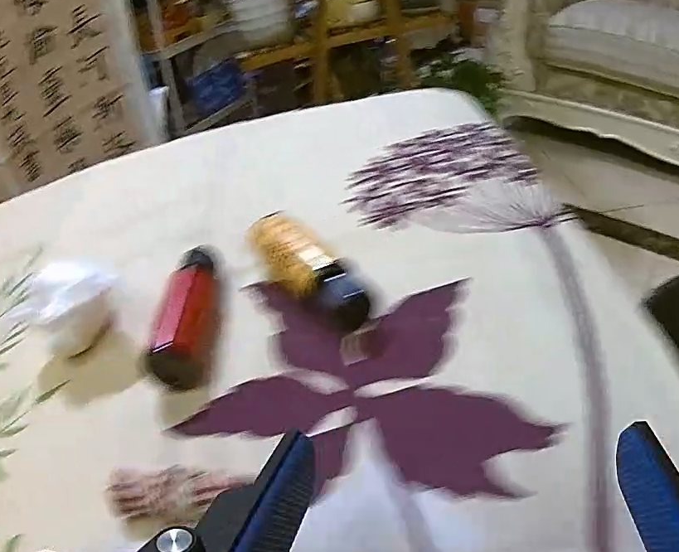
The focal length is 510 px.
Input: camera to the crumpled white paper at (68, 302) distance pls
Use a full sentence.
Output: In camera coordinates, the crumpled white paper at (68, 302) has a depth of 20.3cm.
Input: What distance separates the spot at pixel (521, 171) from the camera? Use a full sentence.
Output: Along the camera's viewing axis, the spot at pixel (521, 171) is 27.1cm out.
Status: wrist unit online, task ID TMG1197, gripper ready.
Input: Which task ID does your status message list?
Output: The task ID is TMG1197.
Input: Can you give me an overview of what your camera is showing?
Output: I'm looking over a pale tabletop with a purple flower and leaf print, where a few small items are spread out, including a red one and a yellow one with dark ends. My blue and black gripper fingers show at the bottom edge. Behind the table are wooden shelves, a panel of dark calligraphy and part of a pale sofa.
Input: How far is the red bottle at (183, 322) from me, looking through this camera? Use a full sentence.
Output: By my estimate, the red bottle at (183, 322) is 19.8cm from the camera.
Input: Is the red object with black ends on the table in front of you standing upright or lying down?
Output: Lying down
